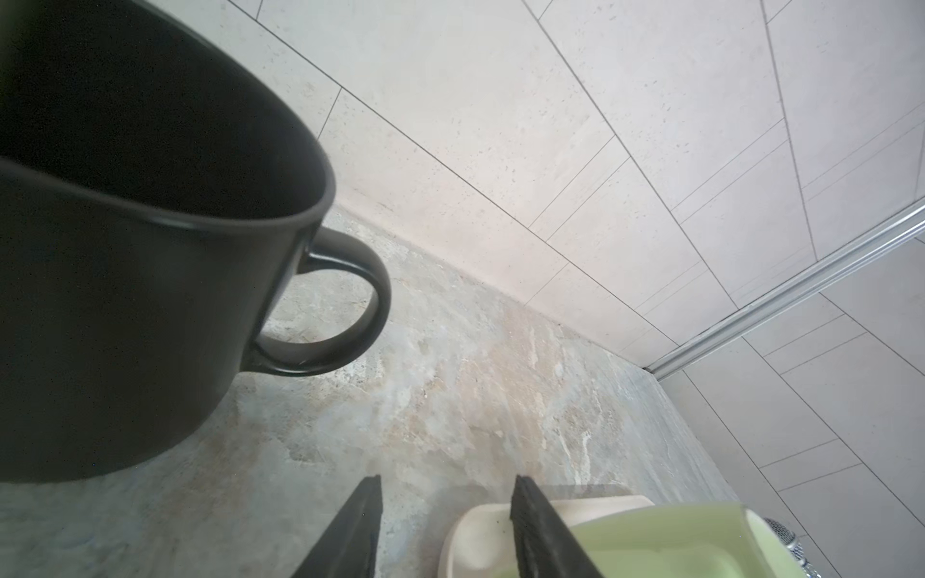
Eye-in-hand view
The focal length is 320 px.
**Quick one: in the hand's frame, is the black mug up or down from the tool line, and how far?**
up 0.086 meters

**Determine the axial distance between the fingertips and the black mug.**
0.050 meters

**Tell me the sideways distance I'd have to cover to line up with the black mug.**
left 0.103 meters

